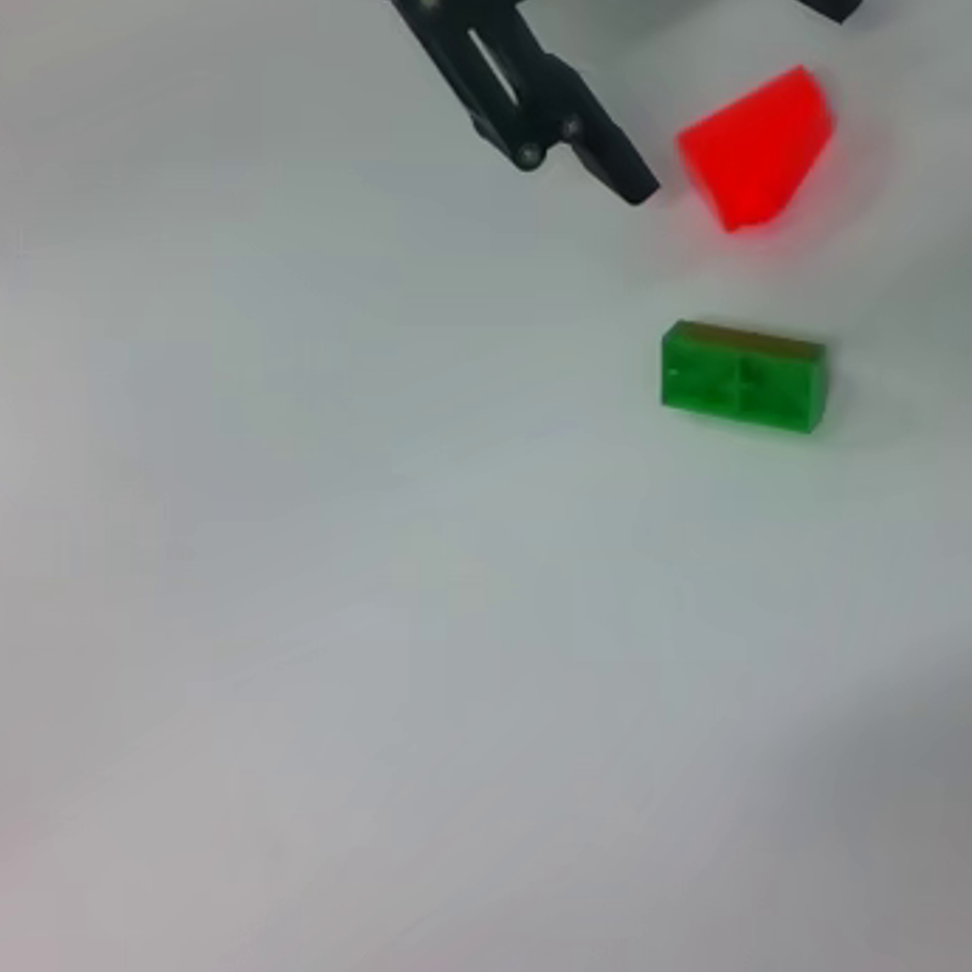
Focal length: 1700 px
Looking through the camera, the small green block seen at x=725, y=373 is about 34 cm away.
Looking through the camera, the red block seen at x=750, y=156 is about 36 cm away.
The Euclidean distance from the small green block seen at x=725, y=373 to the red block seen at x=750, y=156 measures 5 cm.
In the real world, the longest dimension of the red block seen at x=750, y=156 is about 3 cm.
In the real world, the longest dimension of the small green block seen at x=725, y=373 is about 3 cm.
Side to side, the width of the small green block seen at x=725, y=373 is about 2 cm.
